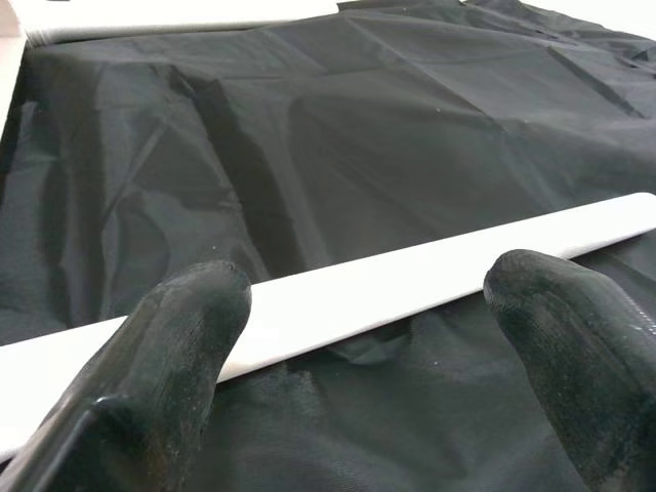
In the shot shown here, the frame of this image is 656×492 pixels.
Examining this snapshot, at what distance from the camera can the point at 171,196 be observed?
0.24 metres

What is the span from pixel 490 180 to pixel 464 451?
7.23 inches

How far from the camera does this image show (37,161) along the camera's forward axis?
0.26 metres

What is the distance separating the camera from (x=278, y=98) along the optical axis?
331 millimetres

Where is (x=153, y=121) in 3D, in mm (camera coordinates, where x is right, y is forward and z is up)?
(-131, 301, 90)

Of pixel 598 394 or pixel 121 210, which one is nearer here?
pixel 598 394

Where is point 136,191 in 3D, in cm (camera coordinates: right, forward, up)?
(-11.4, 24.1, 3.2)

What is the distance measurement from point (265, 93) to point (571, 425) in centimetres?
31.9

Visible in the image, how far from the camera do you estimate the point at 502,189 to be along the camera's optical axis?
271 millimetres

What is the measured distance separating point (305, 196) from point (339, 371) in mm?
119

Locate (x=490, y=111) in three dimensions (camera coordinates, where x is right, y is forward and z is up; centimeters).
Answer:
(13.0, 34.7, 11.2)

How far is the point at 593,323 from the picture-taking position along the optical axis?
0.222 feet

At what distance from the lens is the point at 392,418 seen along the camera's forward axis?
0.15 m

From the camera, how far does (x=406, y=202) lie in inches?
10.11

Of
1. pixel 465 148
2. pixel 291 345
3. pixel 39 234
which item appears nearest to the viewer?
pixel 291 345

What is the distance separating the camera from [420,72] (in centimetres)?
39.9

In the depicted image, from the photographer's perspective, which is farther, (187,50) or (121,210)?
(187,50)

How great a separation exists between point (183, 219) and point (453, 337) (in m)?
0.15

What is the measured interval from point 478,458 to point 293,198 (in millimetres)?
165

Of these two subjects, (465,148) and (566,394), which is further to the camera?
(465,148)

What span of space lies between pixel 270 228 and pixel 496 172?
161 millimetres

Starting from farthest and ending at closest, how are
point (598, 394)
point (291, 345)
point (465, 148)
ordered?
point (465, 148) → point (291, 345) → point (598, 394)

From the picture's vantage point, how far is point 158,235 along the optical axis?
0.707 ft
